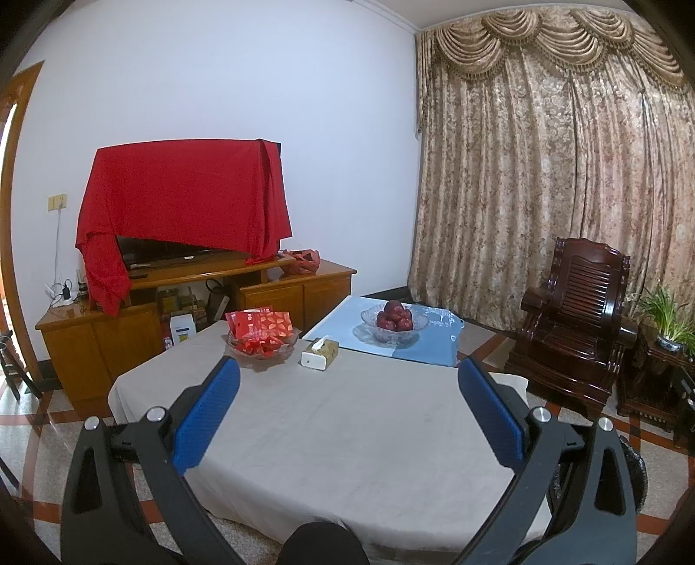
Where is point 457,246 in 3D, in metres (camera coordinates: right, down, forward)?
(1.073, -0.381, 2.494)

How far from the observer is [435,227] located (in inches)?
106.33

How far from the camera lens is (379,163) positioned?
234.8cm

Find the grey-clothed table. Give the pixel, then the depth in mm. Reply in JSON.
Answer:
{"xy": [347, 434], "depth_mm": 567}

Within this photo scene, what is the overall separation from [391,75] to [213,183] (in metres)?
2.225

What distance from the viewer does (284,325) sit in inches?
36.44

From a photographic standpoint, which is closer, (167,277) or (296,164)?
(167,277)

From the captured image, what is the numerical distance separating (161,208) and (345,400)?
4.133 ft

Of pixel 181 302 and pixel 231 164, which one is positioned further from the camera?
pixel 181 302

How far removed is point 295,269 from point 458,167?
6.348 feet

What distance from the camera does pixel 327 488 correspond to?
41.2 centimetres

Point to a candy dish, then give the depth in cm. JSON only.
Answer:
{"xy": [263, 343], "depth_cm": 79.8}

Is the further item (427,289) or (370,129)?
(427,289)

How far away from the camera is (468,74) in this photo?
196.4cm

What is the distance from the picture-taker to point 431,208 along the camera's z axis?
270.1 centimetres

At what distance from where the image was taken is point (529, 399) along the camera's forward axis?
4.149 ft

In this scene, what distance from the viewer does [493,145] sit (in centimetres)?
203.3

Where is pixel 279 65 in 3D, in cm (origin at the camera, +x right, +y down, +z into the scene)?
(-51.8, -162.6, 143.7)

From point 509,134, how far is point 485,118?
0.314 m
